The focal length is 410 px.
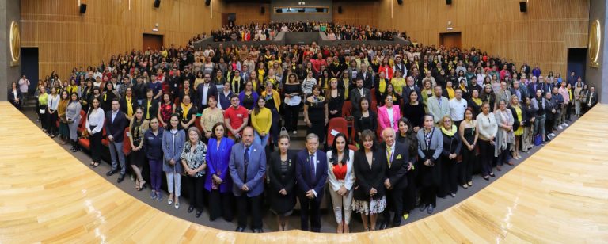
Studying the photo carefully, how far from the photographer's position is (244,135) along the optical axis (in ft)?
16.4

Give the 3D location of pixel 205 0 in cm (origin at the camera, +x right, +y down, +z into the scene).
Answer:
(-607, -748, 2545)

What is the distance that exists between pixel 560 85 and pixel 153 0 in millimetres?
17544

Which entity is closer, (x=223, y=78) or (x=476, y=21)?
(x=223, y=78)

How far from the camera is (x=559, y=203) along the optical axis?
3205mm

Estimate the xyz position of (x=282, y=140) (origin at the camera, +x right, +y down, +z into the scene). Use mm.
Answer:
(-252, 215, 4781)

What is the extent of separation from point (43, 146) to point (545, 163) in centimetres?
572

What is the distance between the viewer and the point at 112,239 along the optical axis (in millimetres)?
2947

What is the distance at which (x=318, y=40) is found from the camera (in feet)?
75.6

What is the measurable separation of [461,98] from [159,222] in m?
5.60

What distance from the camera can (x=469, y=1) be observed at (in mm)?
19219

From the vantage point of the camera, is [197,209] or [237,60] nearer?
[197,209]

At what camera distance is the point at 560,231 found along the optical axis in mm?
2760

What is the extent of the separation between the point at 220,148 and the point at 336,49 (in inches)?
333

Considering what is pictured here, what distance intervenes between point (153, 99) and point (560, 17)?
14904 millimetres

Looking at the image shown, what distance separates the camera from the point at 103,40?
648 inches

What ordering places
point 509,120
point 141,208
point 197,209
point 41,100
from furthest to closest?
point 41,100
point 509,120
point 197,209
point 141,208

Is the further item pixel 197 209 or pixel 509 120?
pixel 509 120

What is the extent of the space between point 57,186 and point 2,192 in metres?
0.39

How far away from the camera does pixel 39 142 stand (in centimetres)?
518

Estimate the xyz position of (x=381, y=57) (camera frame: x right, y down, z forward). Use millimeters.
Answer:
(2233, -1867, 11961)

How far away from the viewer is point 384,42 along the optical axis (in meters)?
21.2

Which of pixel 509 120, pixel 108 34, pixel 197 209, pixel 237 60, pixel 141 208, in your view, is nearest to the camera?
pixel 141 208
